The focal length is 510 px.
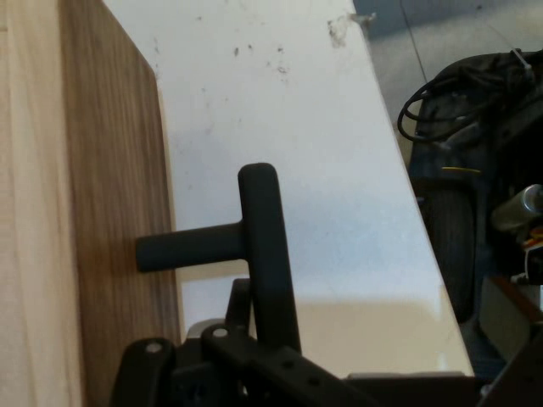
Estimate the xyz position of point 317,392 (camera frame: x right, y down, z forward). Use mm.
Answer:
(9, 36, 98)

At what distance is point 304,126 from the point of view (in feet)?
0.855

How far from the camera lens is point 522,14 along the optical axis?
82.1 centimetres

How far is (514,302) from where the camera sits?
149 millimetres

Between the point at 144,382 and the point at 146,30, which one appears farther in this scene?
the point at 146,30

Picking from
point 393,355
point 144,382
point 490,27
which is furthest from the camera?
point 490,27

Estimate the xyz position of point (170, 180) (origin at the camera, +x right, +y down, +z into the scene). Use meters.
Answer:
(-0.052, -0.012, 0.263)

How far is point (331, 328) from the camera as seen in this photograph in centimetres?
24.4

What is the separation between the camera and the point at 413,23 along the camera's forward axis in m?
0.838

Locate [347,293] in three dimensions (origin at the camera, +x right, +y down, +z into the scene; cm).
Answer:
(3.6, 4.4, 24.5)

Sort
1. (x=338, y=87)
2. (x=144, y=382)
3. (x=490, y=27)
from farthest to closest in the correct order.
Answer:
(x=490, y=27) → (x=338, y=87) → (x=144, y=382)

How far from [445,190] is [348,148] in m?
0.424

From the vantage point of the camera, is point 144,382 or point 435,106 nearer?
point 144,382

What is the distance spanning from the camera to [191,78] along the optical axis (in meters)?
0.271

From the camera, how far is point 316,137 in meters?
0.259

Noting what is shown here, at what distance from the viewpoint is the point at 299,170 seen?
0.257 metres

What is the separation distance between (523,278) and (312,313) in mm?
440

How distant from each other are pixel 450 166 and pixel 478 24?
31.5cm

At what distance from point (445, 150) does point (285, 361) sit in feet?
1.951

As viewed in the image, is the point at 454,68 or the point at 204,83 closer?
the point at 204,83

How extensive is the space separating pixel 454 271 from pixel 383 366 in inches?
16.32

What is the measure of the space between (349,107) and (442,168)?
16.95 inches

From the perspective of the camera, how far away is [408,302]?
0.242 m
